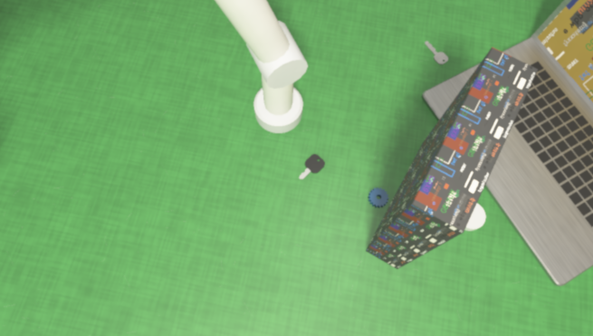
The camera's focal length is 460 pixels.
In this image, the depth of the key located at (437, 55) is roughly 0.779 meters.
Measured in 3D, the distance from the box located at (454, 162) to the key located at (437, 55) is 0.403 meters.
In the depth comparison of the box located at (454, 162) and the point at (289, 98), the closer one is the box located at (454, 162).
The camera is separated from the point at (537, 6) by 0.822 meters.
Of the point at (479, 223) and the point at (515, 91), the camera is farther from the point at (479, 223).
